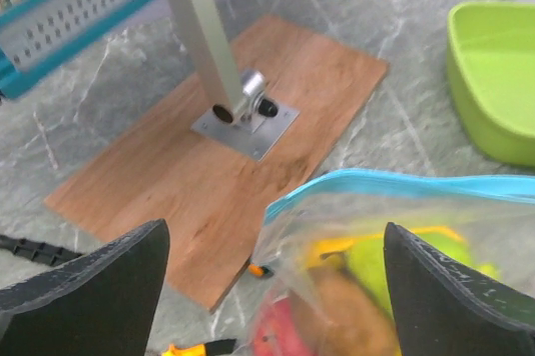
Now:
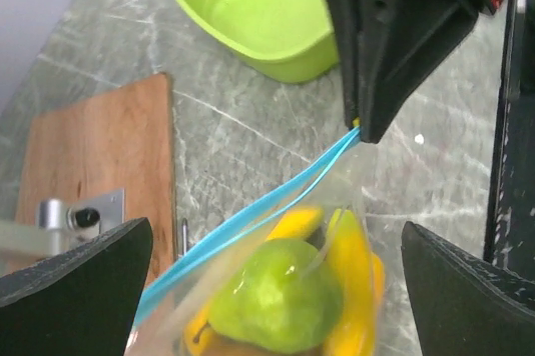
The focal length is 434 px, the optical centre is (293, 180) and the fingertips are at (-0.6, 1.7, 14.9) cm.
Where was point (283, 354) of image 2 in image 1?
[377, 305]
